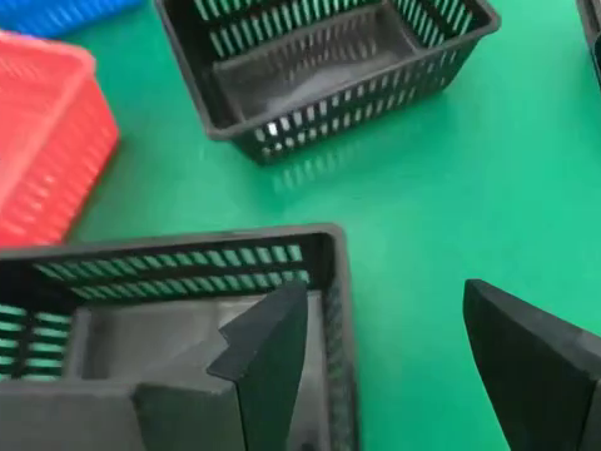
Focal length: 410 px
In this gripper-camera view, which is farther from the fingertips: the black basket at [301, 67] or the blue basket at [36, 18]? The blue basket
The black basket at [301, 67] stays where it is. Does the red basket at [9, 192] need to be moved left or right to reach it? Right
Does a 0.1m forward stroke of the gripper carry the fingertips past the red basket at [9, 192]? Yes
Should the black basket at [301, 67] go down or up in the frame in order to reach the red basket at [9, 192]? Down
